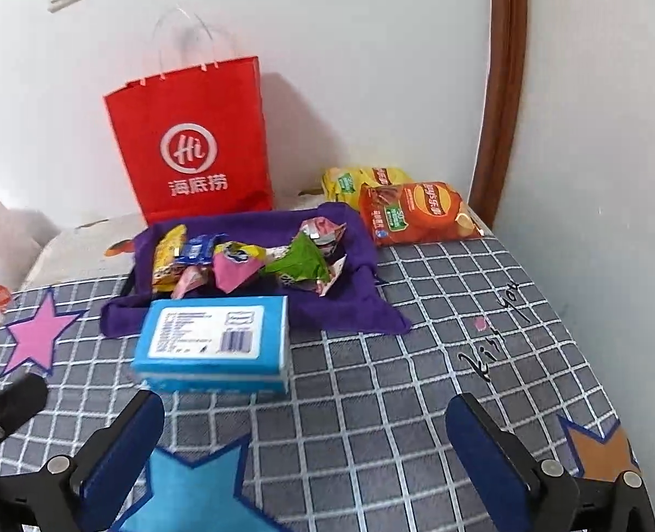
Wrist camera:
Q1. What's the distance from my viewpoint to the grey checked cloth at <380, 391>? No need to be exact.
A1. 13 inches

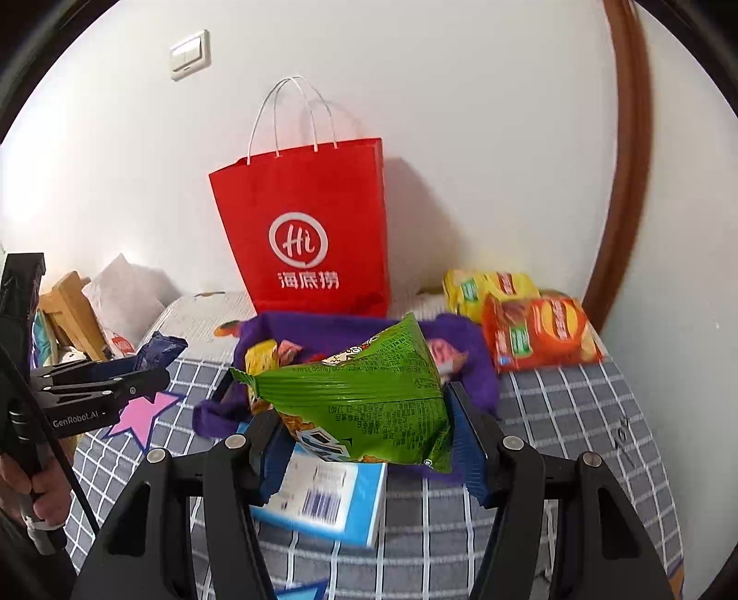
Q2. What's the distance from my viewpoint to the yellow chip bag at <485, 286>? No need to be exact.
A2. 17 inches

